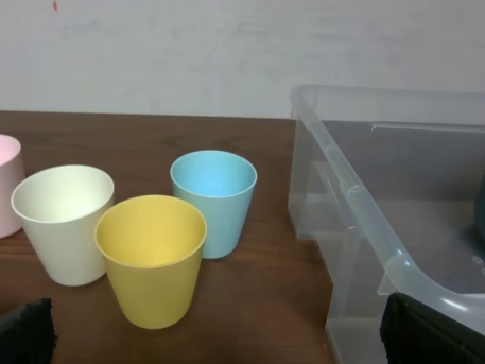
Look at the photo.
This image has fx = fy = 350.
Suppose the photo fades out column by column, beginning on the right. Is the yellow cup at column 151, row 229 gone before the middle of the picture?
no
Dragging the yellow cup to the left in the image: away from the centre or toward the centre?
away from the centre
